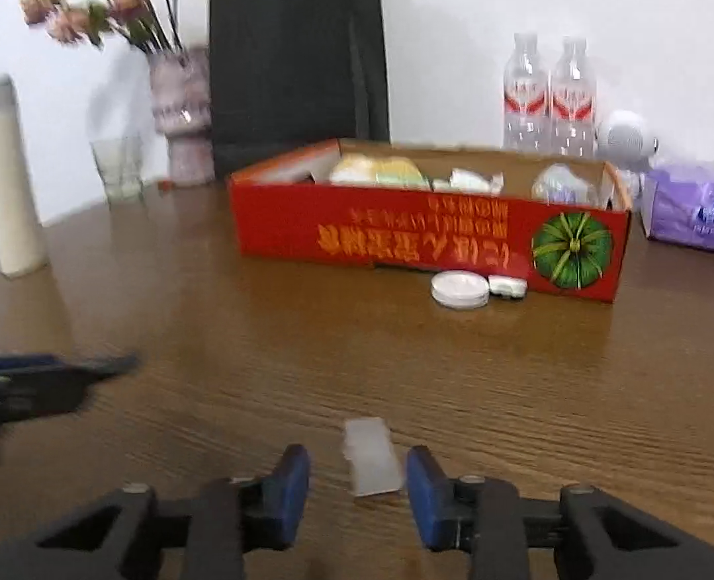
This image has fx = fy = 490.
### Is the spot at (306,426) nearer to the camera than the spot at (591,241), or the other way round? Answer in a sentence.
From the camera's viewpoint, the closer of the spot at (591,241) and the spot at (306,426) is the spot at (306,426).

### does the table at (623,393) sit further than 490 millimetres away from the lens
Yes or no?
no

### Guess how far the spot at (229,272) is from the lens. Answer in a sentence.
The estimated depth of the spot at (229,272) from the camera is 411 millimetres.

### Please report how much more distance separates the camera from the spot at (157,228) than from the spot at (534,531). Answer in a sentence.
Relative to the spot at (534,531), the spot at (157,228) is further back by 479 millimetres.

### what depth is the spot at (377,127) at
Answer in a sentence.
Along the camera's viewing axis, the spot at (377,127) is 698 millimetres out.

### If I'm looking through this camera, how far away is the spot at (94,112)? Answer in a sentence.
The scene depth at the spot at (94,112) is 967 millimetres.

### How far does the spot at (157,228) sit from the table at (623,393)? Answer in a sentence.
The straight-line distance between the table at (623,393) and the spot at (157,228) is 521 millimetres.

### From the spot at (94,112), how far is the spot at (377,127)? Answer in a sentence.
The Euclidean distance from the spot at (94,112) to the spot at (377,127) measures 707 millimetres.

